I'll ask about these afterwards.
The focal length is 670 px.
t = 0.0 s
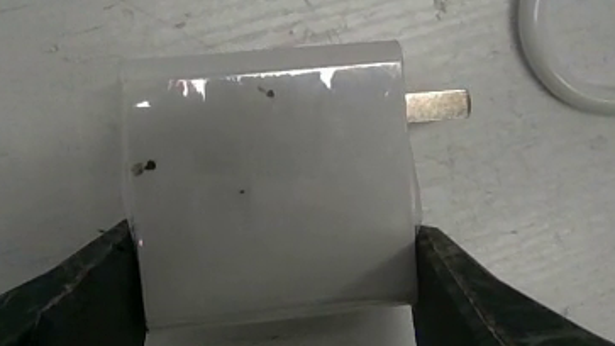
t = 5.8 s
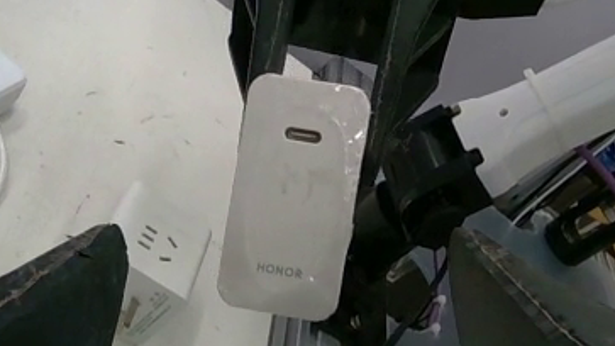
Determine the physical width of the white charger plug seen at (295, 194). 2.9cm
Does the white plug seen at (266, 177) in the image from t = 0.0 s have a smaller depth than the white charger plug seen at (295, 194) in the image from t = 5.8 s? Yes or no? Yes
